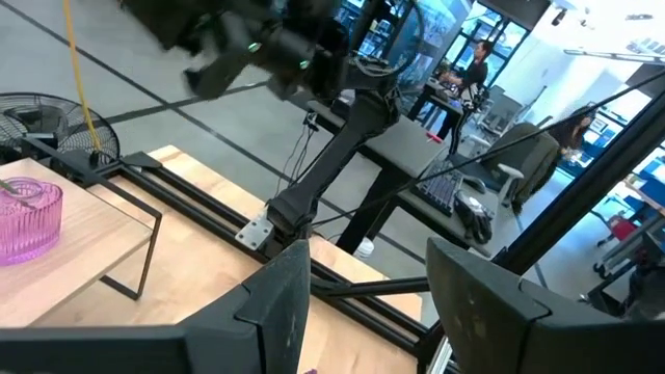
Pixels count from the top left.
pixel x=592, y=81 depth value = 13.8 feet
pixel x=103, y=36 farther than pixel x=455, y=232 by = 6.6 feet
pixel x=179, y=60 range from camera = 11.7 feet
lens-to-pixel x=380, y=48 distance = 3.4 feet
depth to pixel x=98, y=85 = 8.2 feet
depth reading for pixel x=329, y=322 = 2.1 feet
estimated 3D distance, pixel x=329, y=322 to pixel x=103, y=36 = 12.2 feet
